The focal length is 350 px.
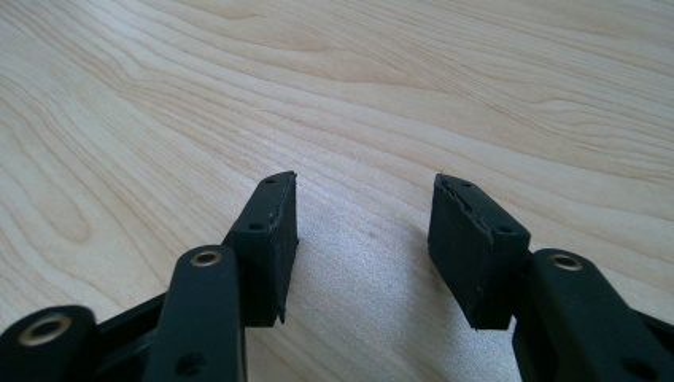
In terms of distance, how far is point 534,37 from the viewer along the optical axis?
0.581ft

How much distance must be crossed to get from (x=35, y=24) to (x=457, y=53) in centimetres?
21.6

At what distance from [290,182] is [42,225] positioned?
88mm

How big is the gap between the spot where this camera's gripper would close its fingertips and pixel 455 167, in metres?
0.041

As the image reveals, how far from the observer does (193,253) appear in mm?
67

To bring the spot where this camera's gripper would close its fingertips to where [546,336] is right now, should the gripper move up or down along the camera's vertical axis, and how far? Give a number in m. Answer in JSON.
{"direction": "down", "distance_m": 0.018}

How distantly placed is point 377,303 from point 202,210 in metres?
0.064

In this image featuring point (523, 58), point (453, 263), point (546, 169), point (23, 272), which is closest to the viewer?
point (453, 263)

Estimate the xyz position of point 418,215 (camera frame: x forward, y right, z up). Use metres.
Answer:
(0.116, 0.028, -0.008)

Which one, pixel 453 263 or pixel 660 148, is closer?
pixel 453 263

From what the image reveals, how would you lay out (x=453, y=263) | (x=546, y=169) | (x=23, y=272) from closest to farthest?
(x=453, y=263) < (x=23, y=272) < (x=546, y=169)

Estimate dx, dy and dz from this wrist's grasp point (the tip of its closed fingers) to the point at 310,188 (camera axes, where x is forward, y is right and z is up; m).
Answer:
(0.009, -0.018, 0.007)

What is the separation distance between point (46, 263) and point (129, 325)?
65 mm

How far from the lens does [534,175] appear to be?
125 mm

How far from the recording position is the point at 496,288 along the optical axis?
0.070m

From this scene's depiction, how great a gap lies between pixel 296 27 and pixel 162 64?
0.068 meters

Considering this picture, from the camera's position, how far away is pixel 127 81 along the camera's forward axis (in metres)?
0.154

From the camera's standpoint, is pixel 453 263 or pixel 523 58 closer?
pixel 453 263

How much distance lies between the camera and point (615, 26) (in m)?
0.184

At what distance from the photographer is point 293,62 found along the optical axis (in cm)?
16.2

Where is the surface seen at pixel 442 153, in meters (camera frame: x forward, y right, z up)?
(0.131, 0.040, 0.014)

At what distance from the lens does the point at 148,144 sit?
132 millimetres

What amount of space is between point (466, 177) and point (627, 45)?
0.130 metres

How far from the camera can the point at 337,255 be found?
0.352 ft

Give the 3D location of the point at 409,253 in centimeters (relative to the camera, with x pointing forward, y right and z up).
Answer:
(10.8, 2.3, -2.0)

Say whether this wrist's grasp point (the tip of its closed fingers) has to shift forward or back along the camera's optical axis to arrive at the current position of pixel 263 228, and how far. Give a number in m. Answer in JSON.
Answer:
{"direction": "back", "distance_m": 0.043}

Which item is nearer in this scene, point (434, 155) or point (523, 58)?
point (434, 155)
